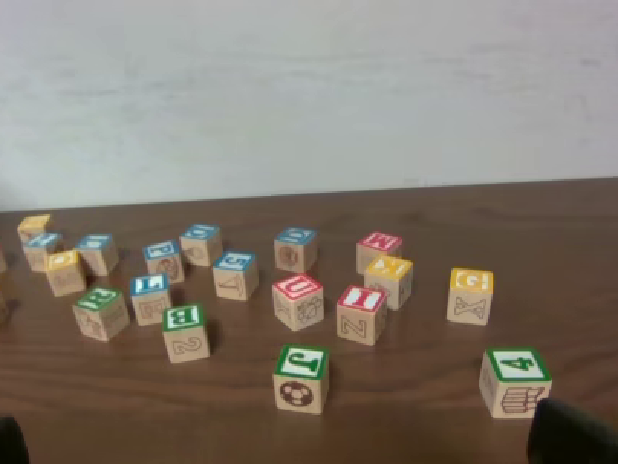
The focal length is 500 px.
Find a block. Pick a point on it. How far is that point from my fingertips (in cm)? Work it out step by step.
Where the fingertips would meet: pixel (264, 455), depth ≈ 9.5 cm
Block: pixel (513, 380), depth ≈ 28.6 cm
Forward = object depth - fingertip depth = 28.6 - 9.5 = 19.1 cm
Right of the fingertips ≈ 14.3 cm
Down from the fingertips ≈ 2.7 cm
Total distance = sqrt(forward^2 + right^2 + down^2) = sqrt(19.1^2 + 14.3^2 + 2.7^2) = 24.0 cm
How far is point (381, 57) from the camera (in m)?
0.532
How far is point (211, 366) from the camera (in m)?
0.364
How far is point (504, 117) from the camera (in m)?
0.554
